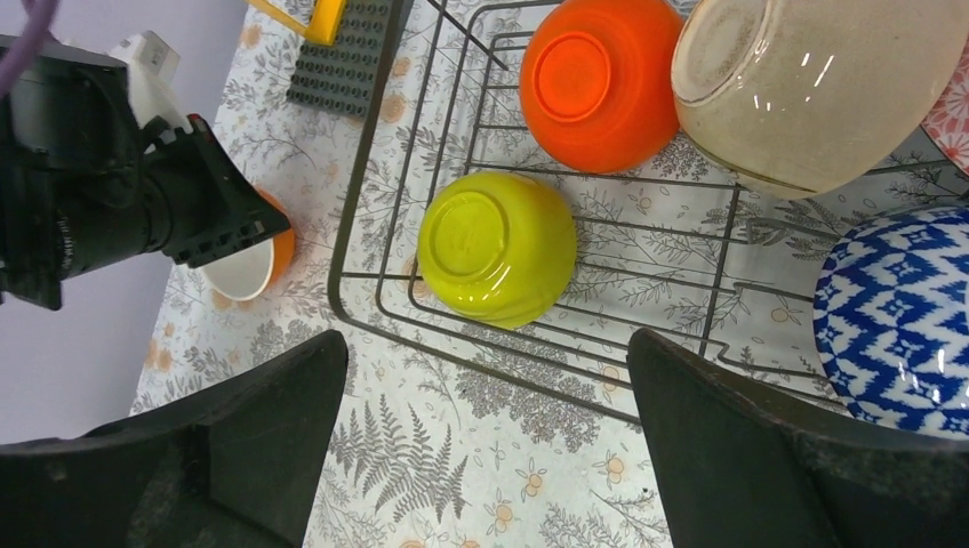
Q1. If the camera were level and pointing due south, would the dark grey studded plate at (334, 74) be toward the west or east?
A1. East

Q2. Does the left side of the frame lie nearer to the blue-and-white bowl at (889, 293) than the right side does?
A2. No

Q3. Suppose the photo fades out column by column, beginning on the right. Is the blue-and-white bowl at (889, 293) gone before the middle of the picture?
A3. Yes

